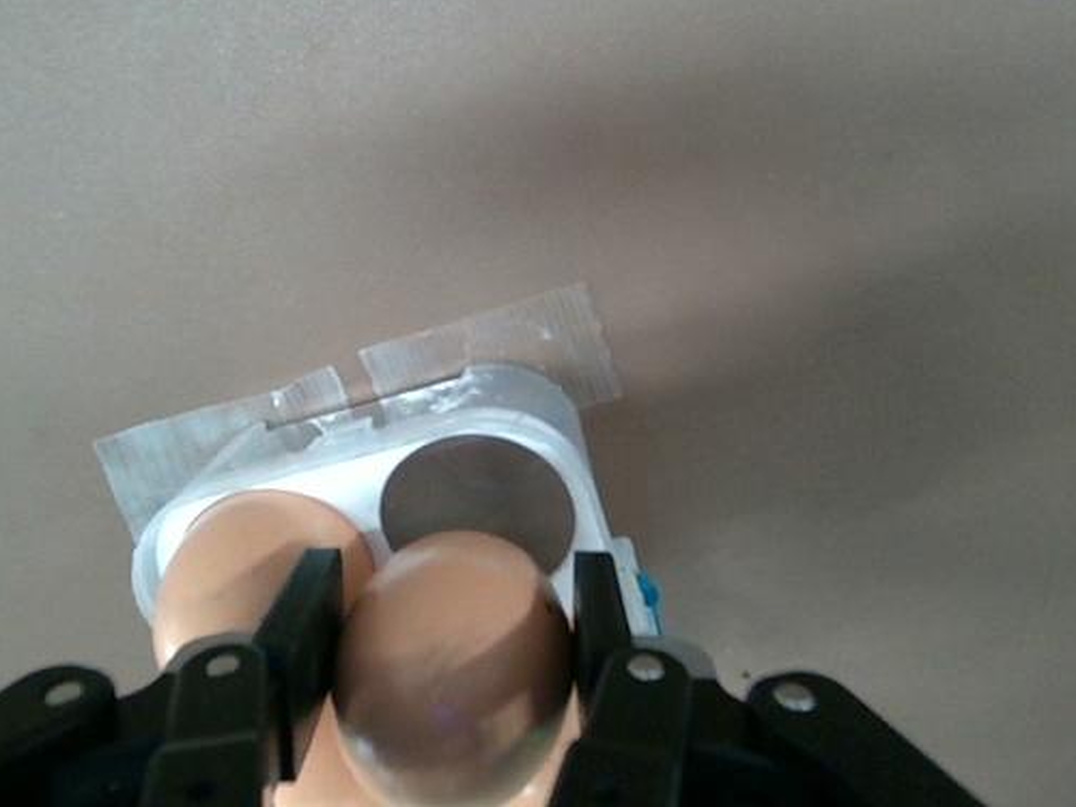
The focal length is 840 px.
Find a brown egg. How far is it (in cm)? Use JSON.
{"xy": [231, 569], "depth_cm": 16.2}
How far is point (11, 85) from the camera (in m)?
0.185
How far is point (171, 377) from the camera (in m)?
0.203
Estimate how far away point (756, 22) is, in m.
0.177
